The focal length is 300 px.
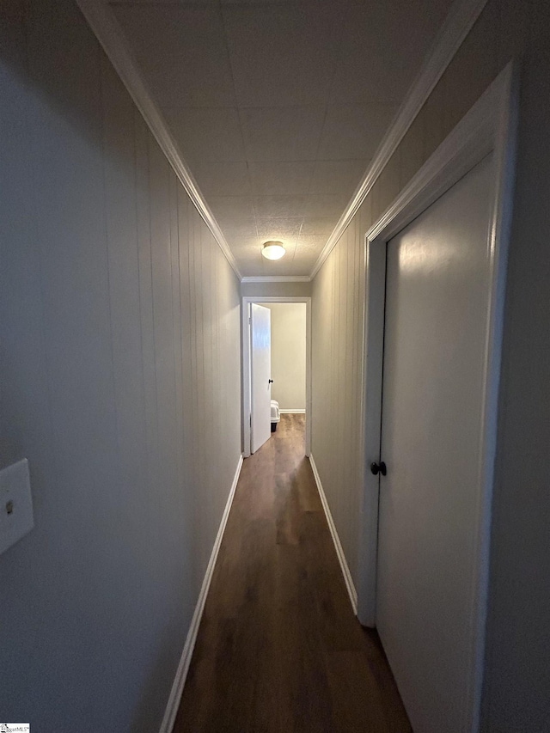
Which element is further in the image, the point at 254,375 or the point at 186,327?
the point at 254,375

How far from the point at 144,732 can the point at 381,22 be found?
211 centimetres

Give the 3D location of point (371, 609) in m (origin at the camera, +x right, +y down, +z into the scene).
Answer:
(0.50, 1.27, 1.56)

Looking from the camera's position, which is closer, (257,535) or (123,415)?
(123,415)

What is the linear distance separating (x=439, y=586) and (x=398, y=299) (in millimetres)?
1045

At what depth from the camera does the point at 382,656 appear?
4.70 feet

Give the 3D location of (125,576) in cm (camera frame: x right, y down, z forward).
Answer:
(-43, 60, 85)

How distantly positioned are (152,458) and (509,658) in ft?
3.40

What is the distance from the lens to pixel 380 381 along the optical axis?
1477mm

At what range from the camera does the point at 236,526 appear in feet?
8.07

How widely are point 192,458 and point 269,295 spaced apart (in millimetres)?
2591

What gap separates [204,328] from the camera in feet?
6.03

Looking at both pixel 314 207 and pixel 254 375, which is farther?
pixel 254 375

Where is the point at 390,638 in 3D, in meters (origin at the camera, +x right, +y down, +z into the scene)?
(0.53, 1.25, 1.37)

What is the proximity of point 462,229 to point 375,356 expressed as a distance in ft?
2.37

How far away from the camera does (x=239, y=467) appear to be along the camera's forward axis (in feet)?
11.4

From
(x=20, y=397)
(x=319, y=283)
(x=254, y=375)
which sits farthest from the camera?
(x=254, y=375)

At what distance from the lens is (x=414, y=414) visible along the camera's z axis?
1.15m

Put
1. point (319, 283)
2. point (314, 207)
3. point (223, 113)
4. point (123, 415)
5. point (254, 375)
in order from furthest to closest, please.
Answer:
point (254, 375)
point (319, 283)
point (314, 207)
point (223, 113)
point (123, 415)

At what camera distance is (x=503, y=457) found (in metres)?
0.63

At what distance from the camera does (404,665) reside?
1228 mm

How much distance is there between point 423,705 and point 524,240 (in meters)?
1.53

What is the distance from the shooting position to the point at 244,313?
3746 mm
